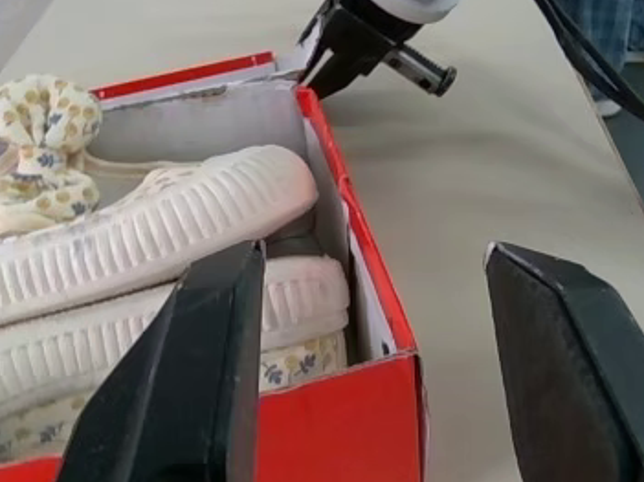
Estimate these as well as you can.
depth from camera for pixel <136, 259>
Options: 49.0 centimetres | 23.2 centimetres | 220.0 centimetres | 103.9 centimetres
23.2 centimetres
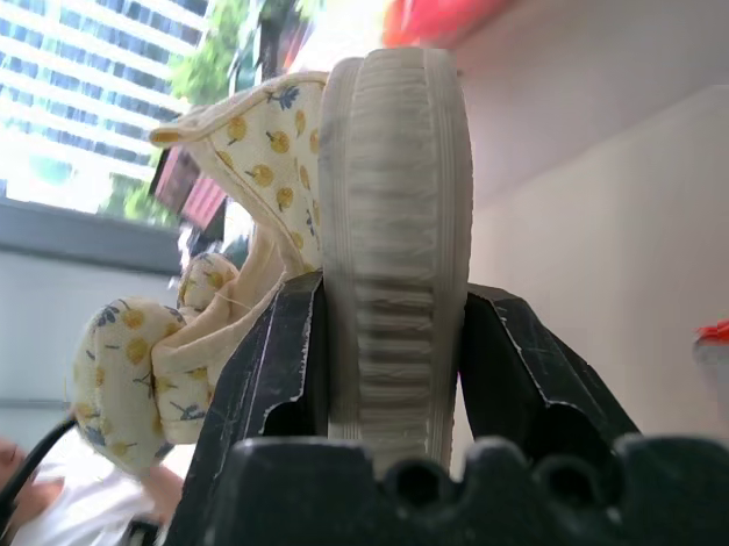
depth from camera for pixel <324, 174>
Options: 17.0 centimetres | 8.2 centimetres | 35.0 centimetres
8.2 centimetres
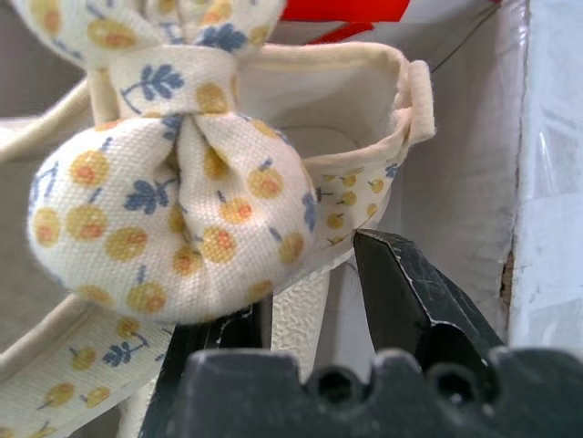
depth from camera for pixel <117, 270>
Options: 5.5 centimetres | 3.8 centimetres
5.5 centimetres
